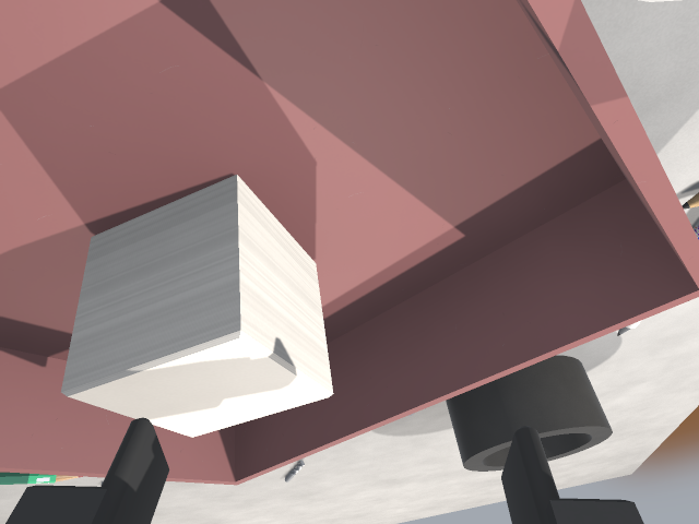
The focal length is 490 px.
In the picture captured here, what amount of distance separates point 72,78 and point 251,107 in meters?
0.04

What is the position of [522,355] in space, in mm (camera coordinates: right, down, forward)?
(65, 35, 185)

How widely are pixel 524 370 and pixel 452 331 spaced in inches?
5.48

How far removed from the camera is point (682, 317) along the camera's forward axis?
0.31 meters

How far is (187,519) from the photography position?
0.60 metres

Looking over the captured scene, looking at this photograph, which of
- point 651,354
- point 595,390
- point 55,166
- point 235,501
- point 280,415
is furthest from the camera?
point 235,501

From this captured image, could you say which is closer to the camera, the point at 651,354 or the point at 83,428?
the point at 83,428

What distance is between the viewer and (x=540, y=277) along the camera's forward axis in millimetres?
191

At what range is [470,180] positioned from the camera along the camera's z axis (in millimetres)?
170

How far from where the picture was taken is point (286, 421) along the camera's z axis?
257 mm

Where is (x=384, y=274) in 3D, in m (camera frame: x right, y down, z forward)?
(0.015, 0.005, 0.211)

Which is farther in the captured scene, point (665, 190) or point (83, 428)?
point (83, 428)

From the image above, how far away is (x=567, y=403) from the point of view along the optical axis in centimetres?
30.9

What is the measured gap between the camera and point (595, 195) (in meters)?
0.19

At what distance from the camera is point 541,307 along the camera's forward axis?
0.19 m

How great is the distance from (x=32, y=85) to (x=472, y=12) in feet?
0.36

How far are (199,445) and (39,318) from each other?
0.11m
